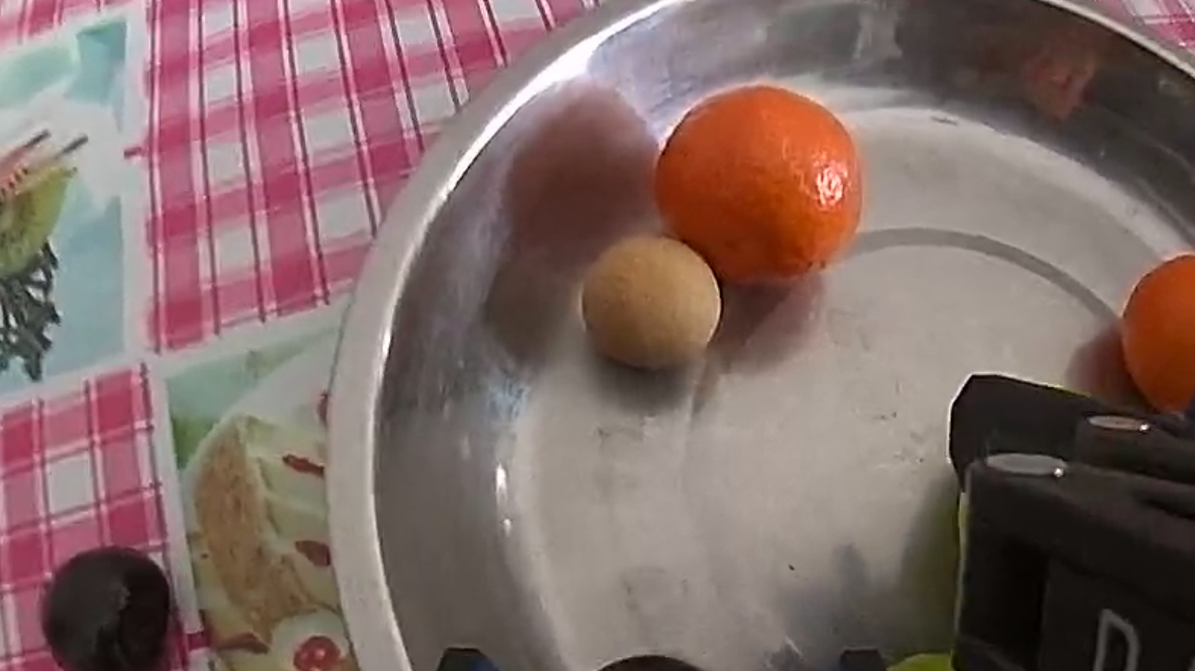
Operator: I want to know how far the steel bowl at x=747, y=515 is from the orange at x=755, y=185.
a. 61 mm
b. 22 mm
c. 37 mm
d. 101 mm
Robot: a
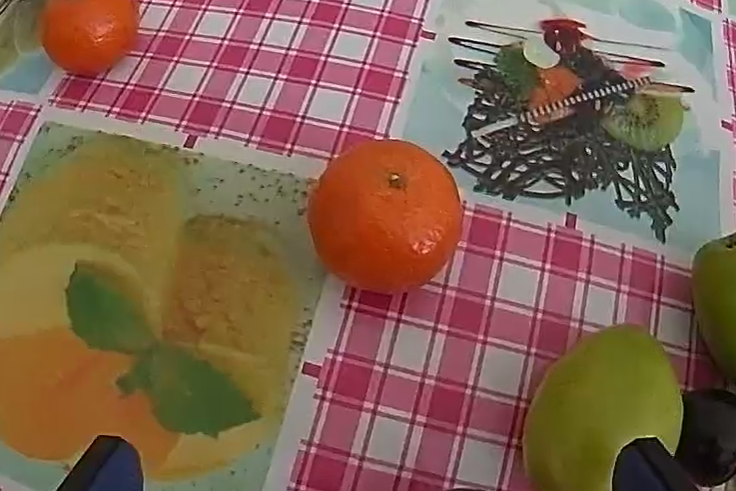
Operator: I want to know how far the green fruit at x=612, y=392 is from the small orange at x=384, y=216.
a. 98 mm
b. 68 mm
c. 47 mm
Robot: b
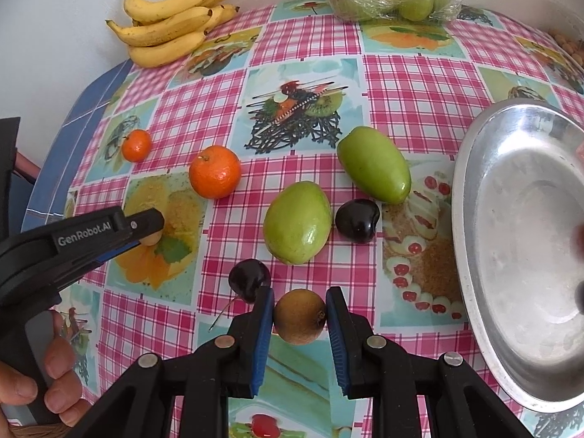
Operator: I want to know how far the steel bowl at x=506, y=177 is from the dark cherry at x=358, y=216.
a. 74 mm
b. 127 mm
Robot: b
